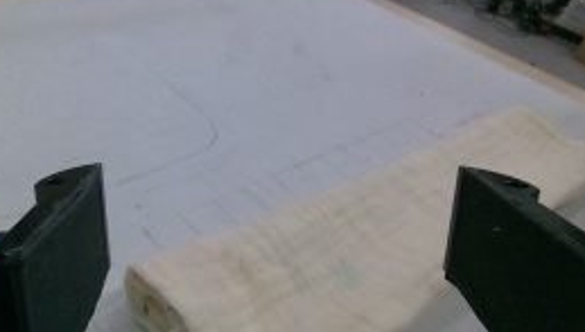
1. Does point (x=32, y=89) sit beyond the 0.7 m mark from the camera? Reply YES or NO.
NO
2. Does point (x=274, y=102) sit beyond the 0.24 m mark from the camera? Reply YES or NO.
YES
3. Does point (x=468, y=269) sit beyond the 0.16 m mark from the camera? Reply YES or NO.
NO
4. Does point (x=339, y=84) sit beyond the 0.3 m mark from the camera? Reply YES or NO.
YES
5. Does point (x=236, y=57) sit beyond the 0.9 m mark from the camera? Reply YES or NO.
NO
